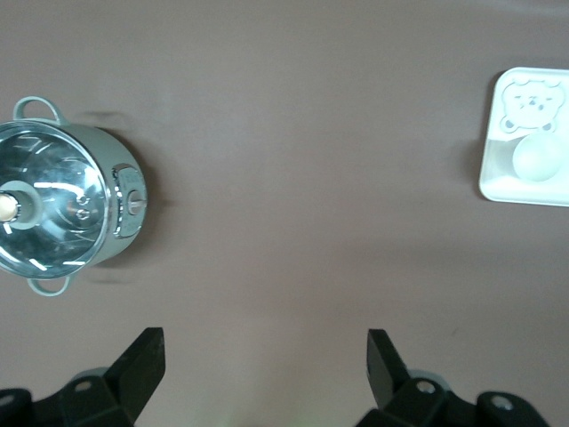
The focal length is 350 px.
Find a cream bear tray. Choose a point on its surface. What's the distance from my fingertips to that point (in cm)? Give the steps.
Where the fingertips would meet: at (265, 347), depth ≈ 16.4 cm
Cream bear tray: at (526, 150), depth ≈ 50.5 cm
Ahead = object depth - fingertip depth = 50.5 - 16.4 = 34.1 cm
Right of the fingertips ≈ 36.4 cm
Down from the fingertips ≈ -16.1 cm
Total distance = sqrt(ahead^2 + right^2 + down^2) = sqrt(34.1^2 + 36.4^2 + (-16.1)^2) = 52.4 cm
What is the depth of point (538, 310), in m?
0.633
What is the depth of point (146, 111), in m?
0.615
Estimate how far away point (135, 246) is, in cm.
65.9
